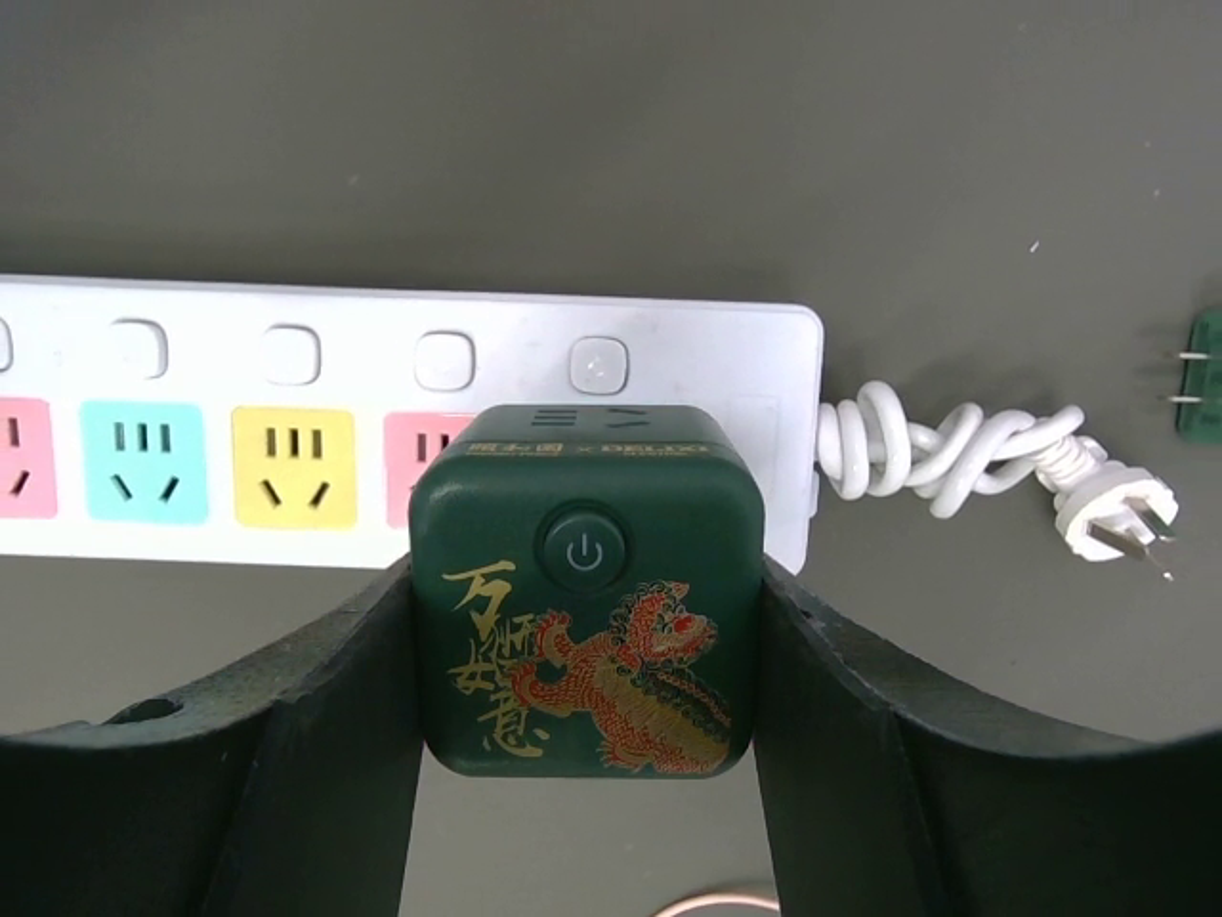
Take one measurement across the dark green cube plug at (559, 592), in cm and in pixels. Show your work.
Physical size ~ 5.4 cm
Edges: (415, 592), (758, 592)
Size in pixels = 758 - 415 = 343 px
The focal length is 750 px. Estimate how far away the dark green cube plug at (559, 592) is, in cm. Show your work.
Depth = focal length * physical size / size in pixels = 750 * 5.4 / 343 = 11.8 cm
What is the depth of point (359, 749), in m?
0.091
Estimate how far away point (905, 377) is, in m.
0.234
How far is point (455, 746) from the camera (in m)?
0.124
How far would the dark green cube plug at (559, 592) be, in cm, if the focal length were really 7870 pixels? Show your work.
Depth = focal length * physical size / size in pixels = 7870 * 5.4 / 343 = 123.9 cm
